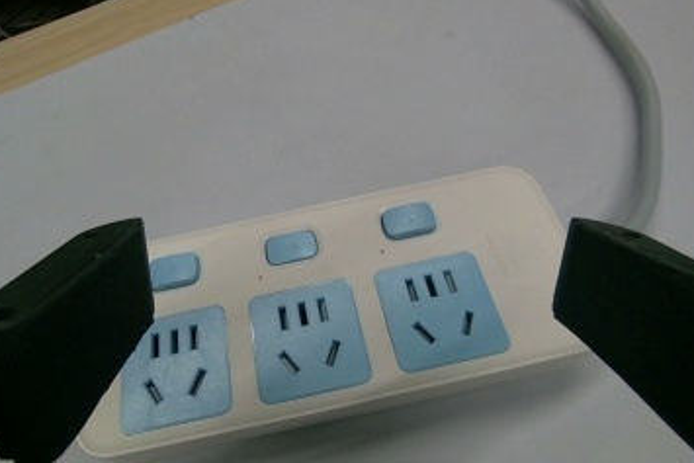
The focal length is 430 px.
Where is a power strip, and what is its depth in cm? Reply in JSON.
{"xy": [348, 307], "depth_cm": 13.5}
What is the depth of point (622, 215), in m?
0.175
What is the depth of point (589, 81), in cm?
21.2
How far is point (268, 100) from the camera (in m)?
0.228
